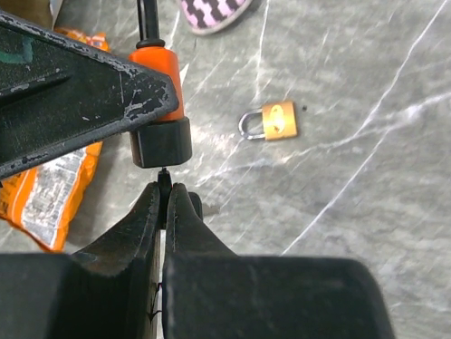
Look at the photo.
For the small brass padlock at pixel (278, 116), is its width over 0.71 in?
Yes.
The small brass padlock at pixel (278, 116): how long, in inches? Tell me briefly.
Taking its longest dimension, the small brass padlock at pixel (278, 116) measures about 2.4 in.
